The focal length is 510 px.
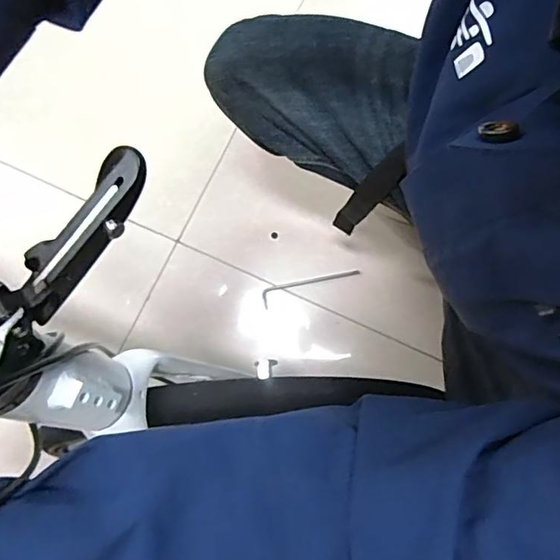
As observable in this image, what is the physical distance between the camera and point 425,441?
0.839 ft

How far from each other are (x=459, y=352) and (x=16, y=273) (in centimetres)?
78.3

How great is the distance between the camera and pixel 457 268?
1.038 ft

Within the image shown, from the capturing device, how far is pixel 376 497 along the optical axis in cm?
23.9

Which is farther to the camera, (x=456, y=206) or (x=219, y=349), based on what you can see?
(x=219, y=349)

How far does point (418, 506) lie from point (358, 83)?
17.39 inches

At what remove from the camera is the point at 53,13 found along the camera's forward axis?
11.24 inches

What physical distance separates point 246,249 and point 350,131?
1.286 ft

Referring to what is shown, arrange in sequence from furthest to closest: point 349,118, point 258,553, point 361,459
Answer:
point 349,118 > point 361,459 > point 258,553

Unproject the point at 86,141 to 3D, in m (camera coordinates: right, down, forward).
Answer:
(-0.360, -0.262, 0.953)

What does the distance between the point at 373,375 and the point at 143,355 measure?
19.73 inches

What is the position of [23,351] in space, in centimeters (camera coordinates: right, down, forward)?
(-13.4, 3.6, 28.5)

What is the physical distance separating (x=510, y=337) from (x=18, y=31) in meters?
0.325

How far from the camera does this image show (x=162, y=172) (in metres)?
0.941

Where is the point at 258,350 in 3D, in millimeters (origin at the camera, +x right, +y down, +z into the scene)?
(-34, 110, 868)

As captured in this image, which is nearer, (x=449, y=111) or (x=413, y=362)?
(x=449, y=111)

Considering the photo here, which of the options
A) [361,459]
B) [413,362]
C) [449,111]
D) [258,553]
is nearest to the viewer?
[258,553]

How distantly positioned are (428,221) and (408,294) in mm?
566

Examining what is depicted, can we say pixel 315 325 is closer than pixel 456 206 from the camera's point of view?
No

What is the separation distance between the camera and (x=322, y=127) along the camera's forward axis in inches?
22.48

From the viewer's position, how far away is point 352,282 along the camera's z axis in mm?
891

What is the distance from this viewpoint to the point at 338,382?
457mm

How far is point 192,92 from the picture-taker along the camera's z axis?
37.11 inches
